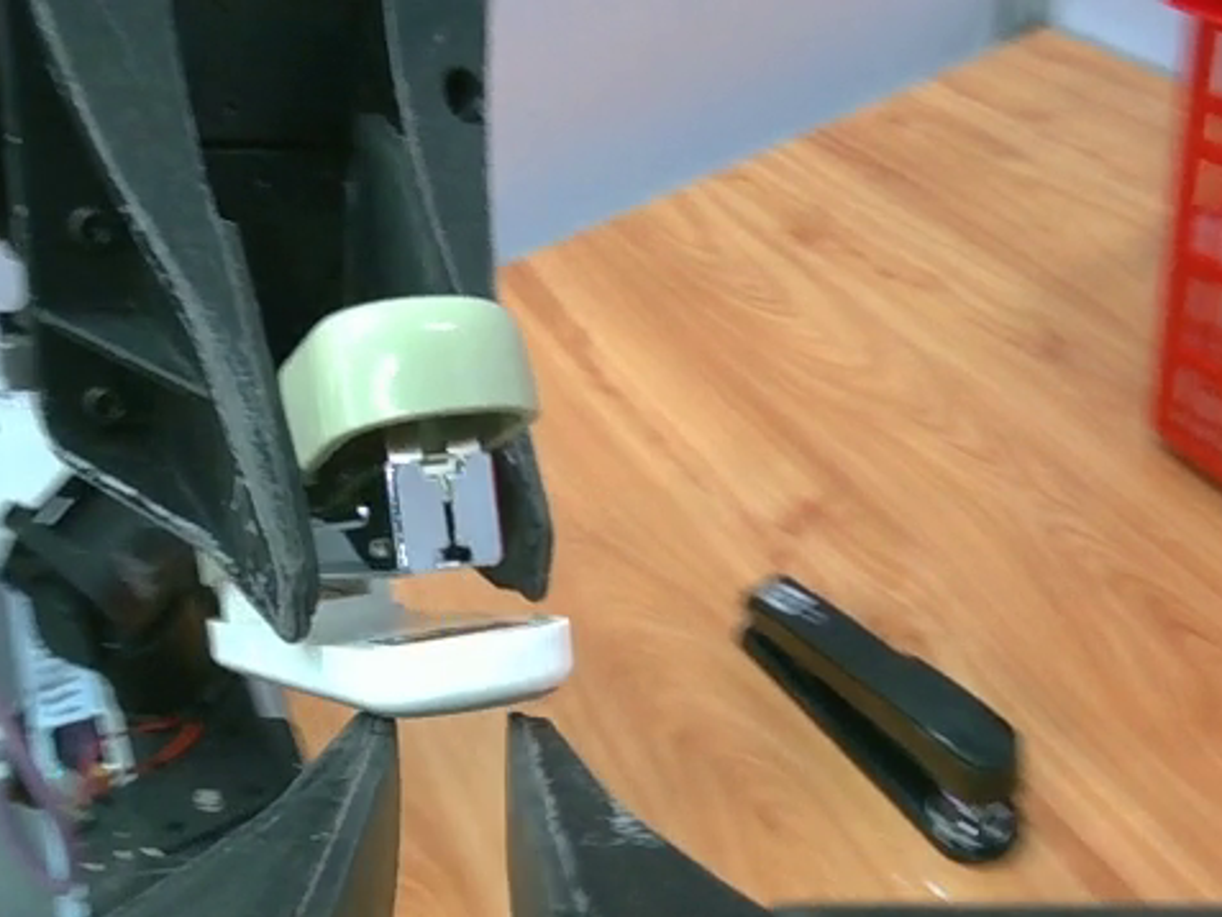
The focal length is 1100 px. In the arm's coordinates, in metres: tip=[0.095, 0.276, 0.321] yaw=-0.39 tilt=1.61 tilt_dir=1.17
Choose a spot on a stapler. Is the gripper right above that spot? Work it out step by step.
Stapler: pixel (908, 723)
Where the gripper would land: (411, 741)
Error right in the picture ~ 0.125 m
Error up in the picture ~ 0.164 m
Picture right, in the arm's axes = (cos(yaw), sin(yaw)) = (cos(-0.39), sin(-0.39)) = (0.925, -0.380)
Picture up, in the arm's axes = (-sin(yaw), cos(yaw)) = (0.380, 0.925)
Move = error right * picture right + error up * picture up = 0.125 * (0.925, -0.380) + 0.164 * (0.380, 0.925) = (0.178, 0.104) m
New position = tip + move = (0.095, 0.276) + (0.178, 0.104) = (0.273, 0.380) m
Length of the move = sqrt(0.178**2 + 0.104**2) = 0.206 m
Lined up (within 0.02 m)? 0.206 >= 0.02, so no
